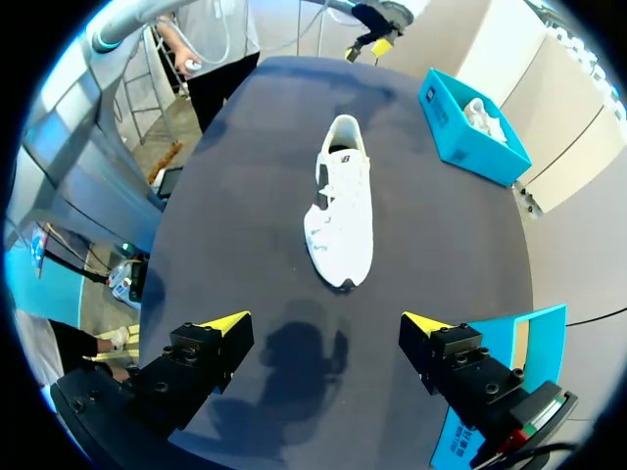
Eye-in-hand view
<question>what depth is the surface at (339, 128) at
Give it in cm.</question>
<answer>around 34.9 cm</answer>
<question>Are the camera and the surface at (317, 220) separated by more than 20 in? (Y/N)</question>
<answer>N</answer>
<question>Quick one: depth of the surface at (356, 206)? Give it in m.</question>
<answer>around 0.297 m</answer>
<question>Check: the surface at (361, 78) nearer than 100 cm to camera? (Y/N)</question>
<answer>Y</answer>
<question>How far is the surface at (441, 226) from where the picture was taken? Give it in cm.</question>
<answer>around 39.3 cm</answer>
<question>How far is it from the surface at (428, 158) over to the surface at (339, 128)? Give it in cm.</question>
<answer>around 26.5 cm</answer>
